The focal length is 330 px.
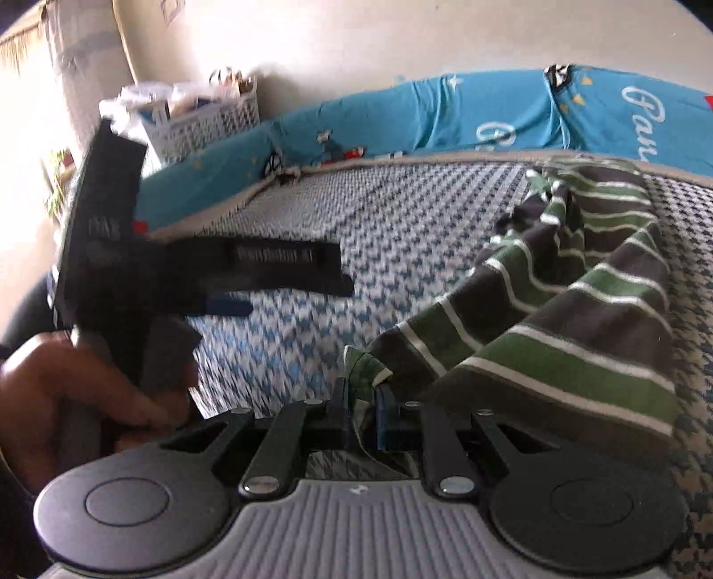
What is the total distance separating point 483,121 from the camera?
20.26 inches

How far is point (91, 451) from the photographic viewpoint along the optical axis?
0.097 meters

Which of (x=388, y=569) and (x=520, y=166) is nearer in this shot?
(x=388, y=569)

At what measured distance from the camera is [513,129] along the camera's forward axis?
485mm

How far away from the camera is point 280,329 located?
28.4 cm

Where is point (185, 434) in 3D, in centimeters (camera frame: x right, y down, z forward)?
(-4.3, 3.1, 7.1)

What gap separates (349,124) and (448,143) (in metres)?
0.247

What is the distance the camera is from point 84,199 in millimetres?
98

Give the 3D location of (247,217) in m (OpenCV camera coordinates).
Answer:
(-0.210, -0.173, 0.589)

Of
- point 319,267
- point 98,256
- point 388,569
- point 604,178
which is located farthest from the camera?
point 604,178

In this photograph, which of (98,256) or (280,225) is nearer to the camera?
(98,256)

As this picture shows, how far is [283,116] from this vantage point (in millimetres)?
789

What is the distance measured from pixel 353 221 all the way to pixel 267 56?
0.767 m

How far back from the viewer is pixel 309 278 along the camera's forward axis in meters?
0.152

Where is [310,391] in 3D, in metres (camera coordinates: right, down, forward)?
(-0.034, 0.058, 0.228)

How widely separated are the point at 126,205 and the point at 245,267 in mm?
63

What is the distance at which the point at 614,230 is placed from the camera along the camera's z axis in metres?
0.244

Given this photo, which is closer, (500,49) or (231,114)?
(500,49)

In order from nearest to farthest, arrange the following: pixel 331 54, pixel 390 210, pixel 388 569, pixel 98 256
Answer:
pixel 388 569, pixel 98 256, pixel 390 210, pixel 331 54

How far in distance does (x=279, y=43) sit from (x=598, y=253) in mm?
973

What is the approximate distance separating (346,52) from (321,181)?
38.1cm

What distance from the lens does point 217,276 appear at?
0.136 metres

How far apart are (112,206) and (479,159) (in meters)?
0.562
